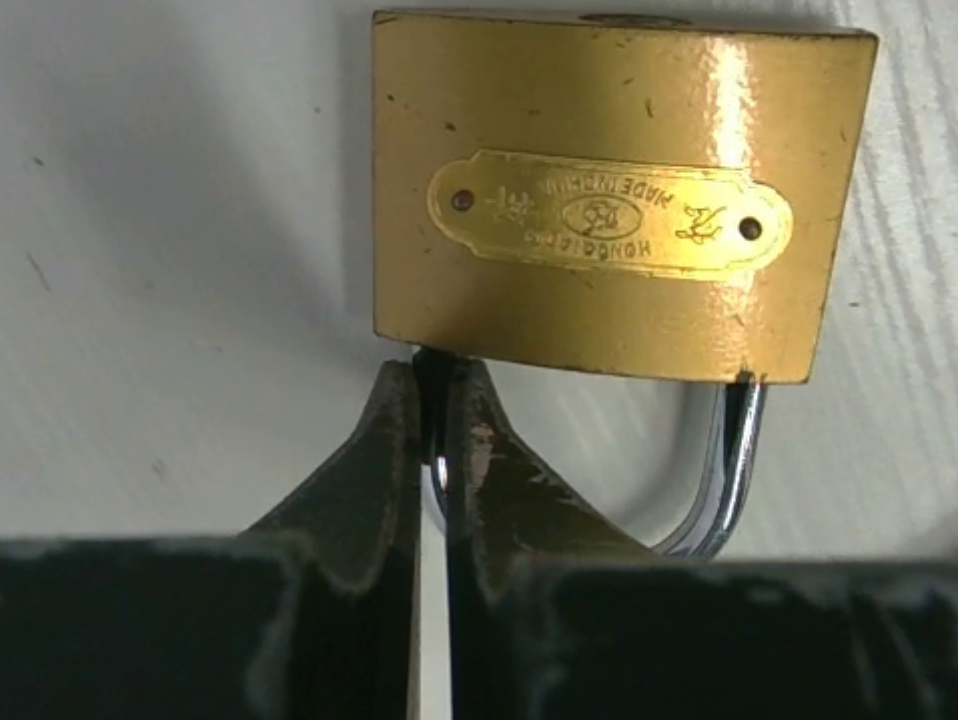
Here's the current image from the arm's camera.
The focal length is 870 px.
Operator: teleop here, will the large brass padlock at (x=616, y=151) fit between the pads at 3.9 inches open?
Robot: Yes
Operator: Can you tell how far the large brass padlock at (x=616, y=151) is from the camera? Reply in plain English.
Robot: Roughly 4.5 inches.
